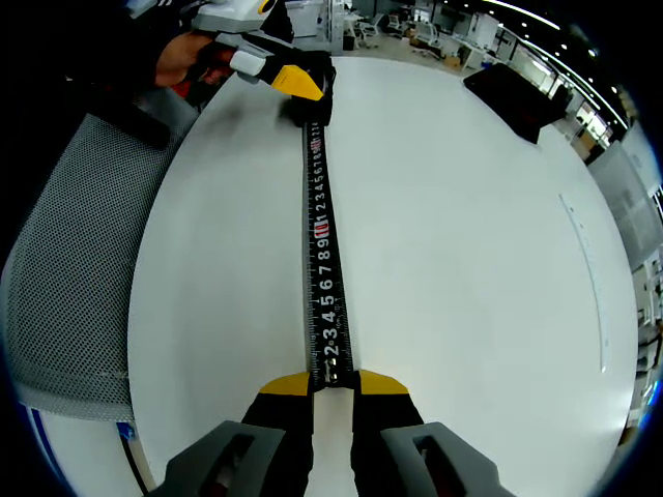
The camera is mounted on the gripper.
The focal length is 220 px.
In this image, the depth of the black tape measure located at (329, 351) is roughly 11 centimeters.
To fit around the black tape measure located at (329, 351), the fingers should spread 2 centimeters.
